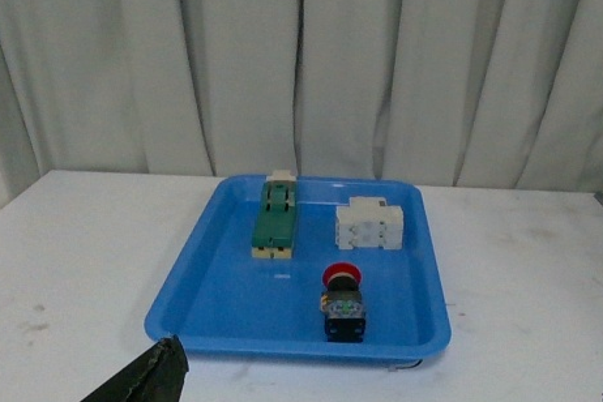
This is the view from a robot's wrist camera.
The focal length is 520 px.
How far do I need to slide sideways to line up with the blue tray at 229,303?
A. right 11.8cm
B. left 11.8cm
B
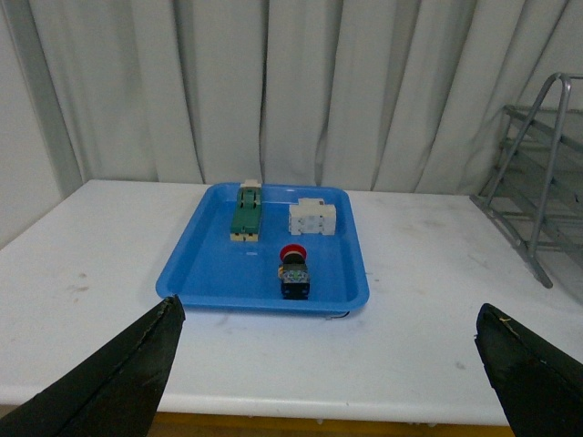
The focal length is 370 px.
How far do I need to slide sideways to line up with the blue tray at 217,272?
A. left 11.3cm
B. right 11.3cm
A
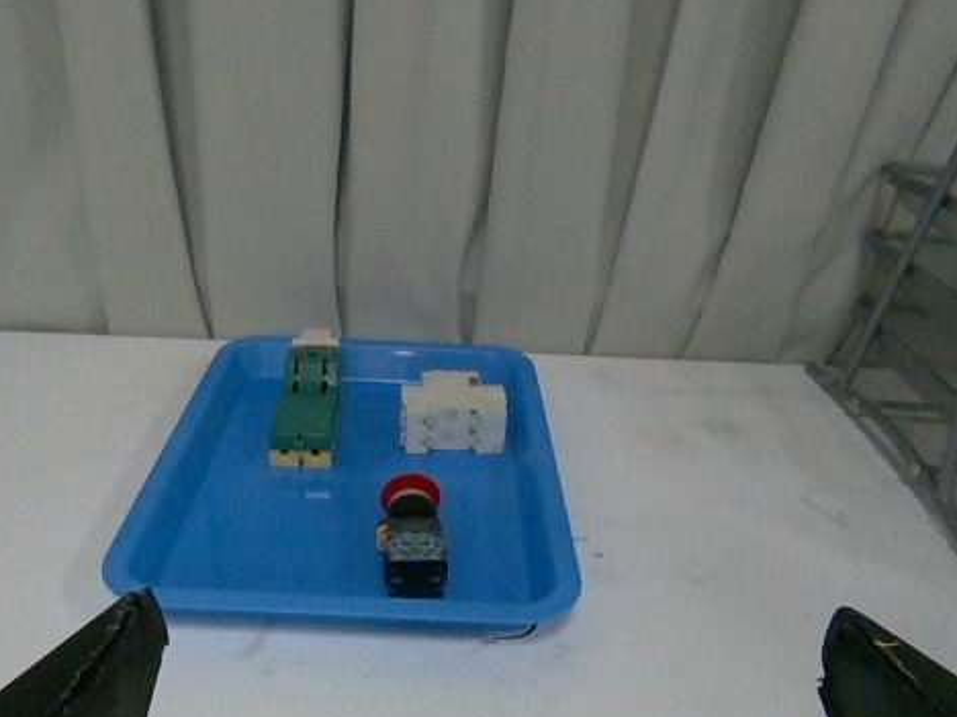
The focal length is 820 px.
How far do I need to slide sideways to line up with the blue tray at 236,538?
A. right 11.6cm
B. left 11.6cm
B
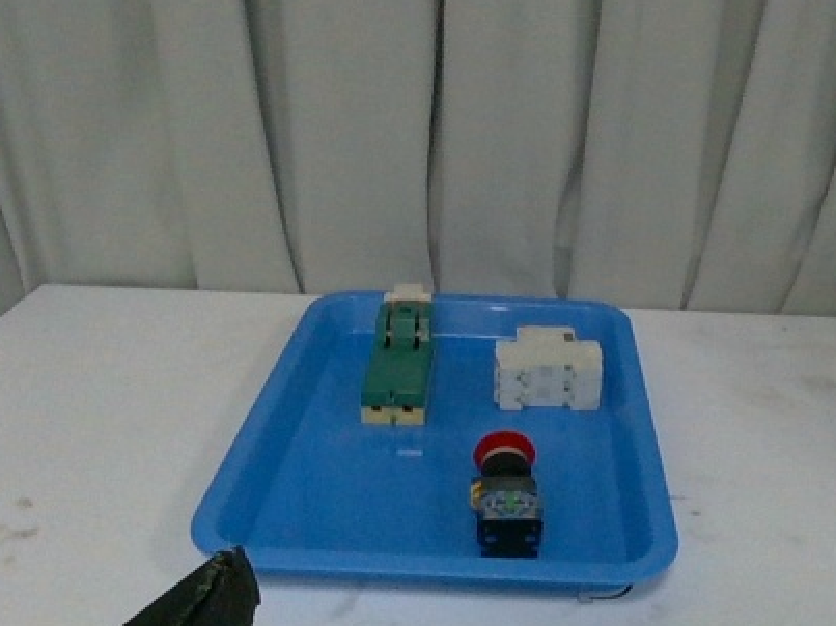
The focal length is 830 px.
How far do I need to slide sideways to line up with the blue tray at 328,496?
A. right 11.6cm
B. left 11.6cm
B
